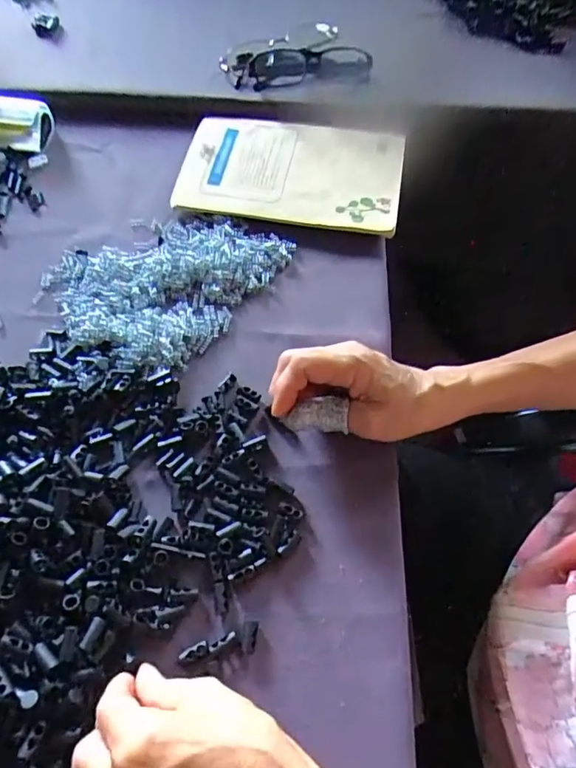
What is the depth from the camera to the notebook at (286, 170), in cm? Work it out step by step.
Edges: (183, 160), (400, 188)
Real size across the line of sight: about 20.6 cm
Apparent size = sqrt((400 - 183)^2 + (188 - 160)^2) = 219 px
Focal length: about 510 px
Depth = focal length * real size / apparent size = 510 * 20.6 / 219 = 48.0 cm
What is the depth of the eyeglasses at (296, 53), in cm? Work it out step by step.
Edges: (220, 69), (369, 53)
Real size across the line of sight: about 15.5 cm
Apparent size = sqrt((369 - 220)^2 + (69 - 53)^2) = 150 px
Depth = focal length * real size / apparent size = 510 * 15.5 / 150 = 52.7 cm
